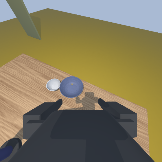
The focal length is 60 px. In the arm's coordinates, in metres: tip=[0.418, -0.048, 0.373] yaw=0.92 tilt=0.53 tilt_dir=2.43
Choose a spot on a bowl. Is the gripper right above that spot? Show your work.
Bowl: pixel (70, 88)
Where the gripper would land: (79, 110)
Offset right in the picture ≈ -0.064 m
Offset up in the picture ≈ 0.154 m
Picture right, in the arm's axes = (cos(yaw), sin(yaw)) = (cos(0.92), sin(0.92)) = (0.606, 0.796)
Picture up, in the arm's axes = (-sin(yaw), cos(yaw)) = (-0.796, 0.606)
Move = offset right × picture right + offset up × picture up = -0.064 × (0.606, 0.796) + 0.154 × (-0.796, 0.606) = (-0.161, 0.042) m
Goal = tip + move = (0.418, -0.048) + (-0.161, 0.042) = (0.257, -0.006) m
Distance to move = √((-0.161)² + 0.042²) = 0.166 m
Lined up (within 0.02 m)? 0.166 ≥ 0.02, so no
